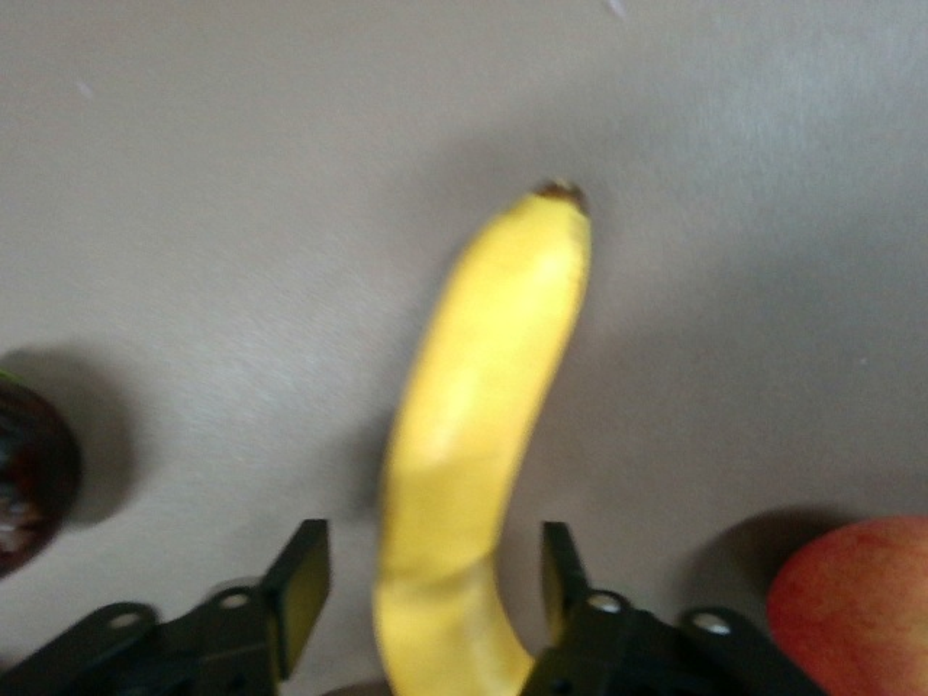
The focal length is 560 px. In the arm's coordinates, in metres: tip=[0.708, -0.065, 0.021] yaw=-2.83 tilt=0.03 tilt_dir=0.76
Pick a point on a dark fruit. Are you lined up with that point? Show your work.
Dark fruit: at (22, 471)
Where the gripper would land: (433, 566)
Gap right in the image ≈ -0.109 m
Gap up in the image ≈ 0.035 m
Image right, in the arm's axes = (cos(yaw), sin(yaw)) = (cos(-2.83), sin(-2.83)) = (-0.952, -0.307)
Image up, in the arm's axes = (-sin(yaw), cos(yaw)) = (0.307, -0.952)
Move = gap right × image right + gap up × image up = -0.109 × (-0.952, -0.307) + 0.035 × (0.307, -0.952) = (0.115, 0.000) m
Target = tip + move = (0.708, -0.065) + (0.115, 0.000) = (0.823, -0.065) m
Distance to move = √(0.115² + 0.000²) = 0.115 m
Lined up (within 0.02 m)? 0.115 ≥ 0.02, so no
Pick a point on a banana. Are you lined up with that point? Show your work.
Banana: at (486, 419)
Where the gripper would land: (433, 566)
Gap right in the image ≈ 0.017 m
Gap up in the image ≈ 0.047 m
Image right, in the arm's axes = (cos(yaw), sin(yaw)) = (cos(-2.83), sin(-2.83)) = (-0.952, -0.307)
Image up, in the arm's axes = (-sin(yaw), cos(yaw)) = (0.307, -0.952)
Move = gap right × image right + gap up × image up = 0.017 × (-0.952, -0.307) + 0.047 × (0.307, -0.952) = (-0.002, -0.050) m
Target = tip + move = (0.708, -0.065) + (-0.002, -0.050) = (0.706, -0.115) m
Distance to move = √((-0.002)² + (-0.050)²) = 0.050 m
Lined up (within 0.02 m)? 0.050 ≥ 0.02, so no
